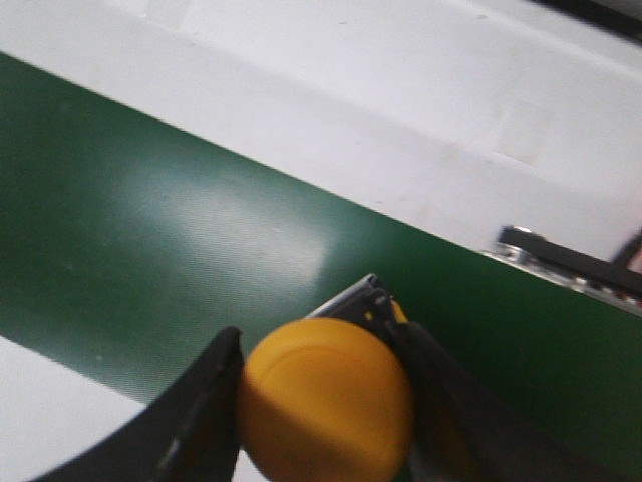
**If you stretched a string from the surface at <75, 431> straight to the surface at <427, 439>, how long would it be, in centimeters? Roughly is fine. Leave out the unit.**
33

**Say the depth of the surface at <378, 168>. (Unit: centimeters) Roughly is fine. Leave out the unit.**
35

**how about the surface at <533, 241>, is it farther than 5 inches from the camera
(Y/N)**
Y.

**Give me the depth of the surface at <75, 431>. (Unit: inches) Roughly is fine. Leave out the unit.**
14

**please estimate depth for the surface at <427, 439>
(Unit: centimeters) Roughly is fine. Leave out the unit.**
9

